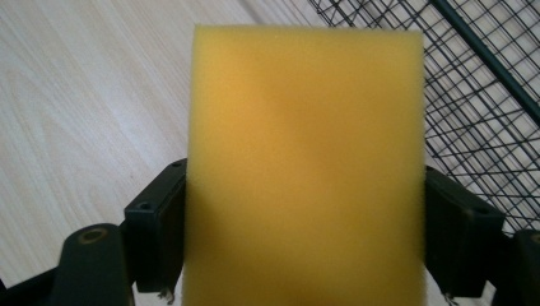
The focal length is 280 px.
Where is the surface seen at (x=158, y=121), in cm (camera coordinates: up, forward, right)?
(2.0, 17.6, -7.1)

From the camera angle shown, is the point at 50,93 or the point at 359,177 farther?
the point at 50,93

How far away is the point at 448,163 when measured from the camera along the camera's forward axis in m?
0.172

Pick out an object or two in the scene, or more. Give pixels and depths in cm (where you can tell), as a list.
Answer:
- basket (483, 96)
- yellow sponge (306, 166): 7.3 cm

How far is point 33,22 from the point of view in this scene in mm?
185

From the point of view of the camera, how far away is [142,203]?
65 millimetres

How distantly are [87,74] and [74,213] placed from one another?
9.0 cm

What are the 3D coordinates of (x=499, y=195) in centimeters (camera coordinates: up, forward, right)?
(-2.6, 16.8, 14.1)

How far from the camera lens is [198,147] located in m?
0.074

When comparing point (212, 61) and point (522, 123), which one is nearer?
point (212, 61)

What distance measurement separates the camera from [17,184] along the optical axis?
17.2 cm

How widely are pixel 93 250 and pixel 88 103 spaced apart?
0.155m

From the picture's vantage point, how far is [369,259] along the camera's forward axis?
0.239 feet

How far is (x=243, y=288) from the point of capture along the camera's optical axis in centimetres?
7.2

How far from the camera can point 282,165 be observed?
7.3cm

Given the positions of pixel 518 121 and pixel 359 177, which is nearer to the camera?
pixel 359 177

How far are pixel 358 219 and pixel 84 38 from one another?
0.678ft
